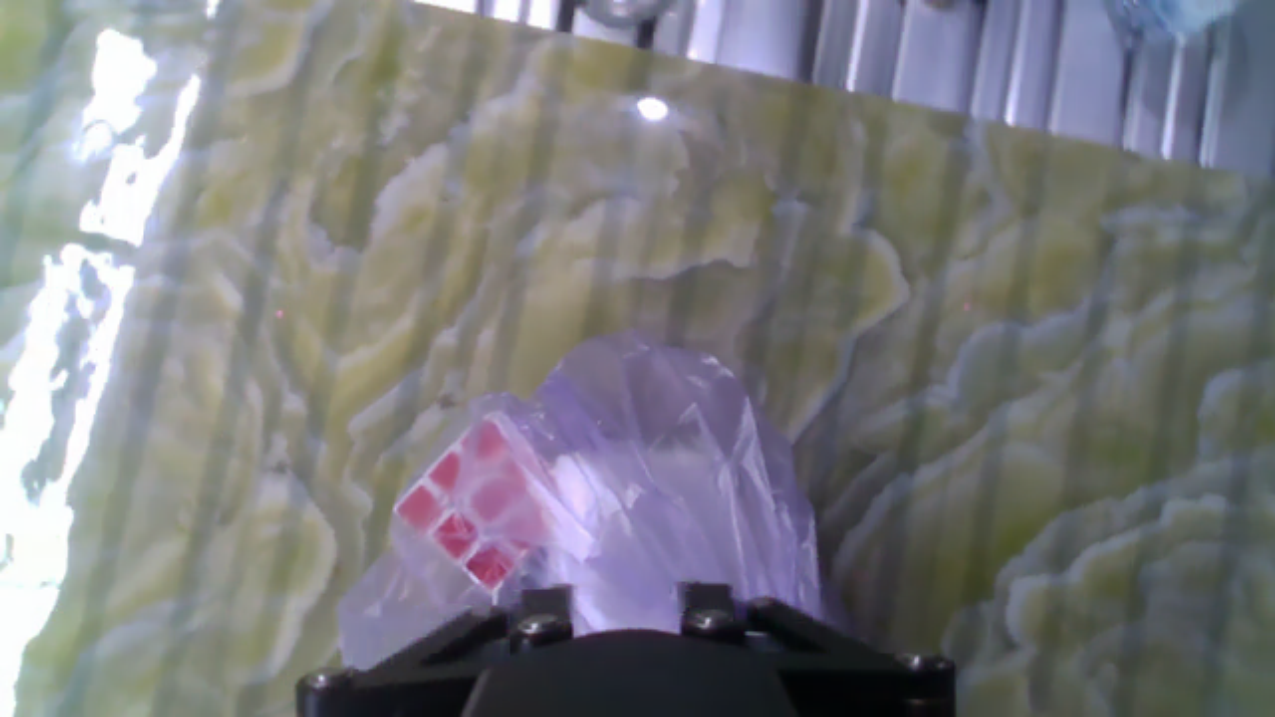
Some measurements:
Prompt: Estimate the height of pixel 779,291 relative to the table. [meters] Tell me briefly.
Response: It's 0.000 m up.

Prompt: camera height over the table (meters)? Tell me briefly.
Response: The camera is at 0.431 m.

